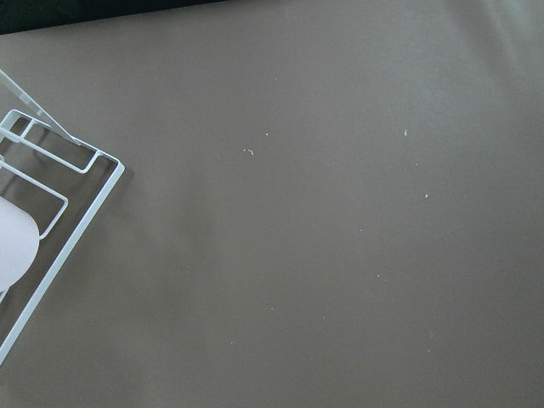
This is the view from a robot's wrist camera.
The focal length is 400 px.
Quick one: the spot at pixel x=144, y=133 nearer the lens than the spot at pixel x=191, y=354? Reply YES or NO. NO
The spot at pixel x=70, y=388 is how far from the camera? around 13.5 inches
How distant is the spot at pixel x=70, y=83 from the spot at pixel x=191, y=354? around 12.2 inches
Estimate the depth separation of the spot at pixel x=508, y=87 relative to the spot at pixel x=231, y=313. around 2.9 inches
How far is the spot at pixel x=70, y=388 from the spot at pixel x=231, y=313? around 6.0 inches
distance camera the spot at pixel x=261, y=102 around 16.7 inches
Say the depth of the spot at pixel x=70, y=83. around 16.7 inches
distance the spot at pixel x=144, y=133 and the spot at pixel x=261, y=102 around 5.0 inches
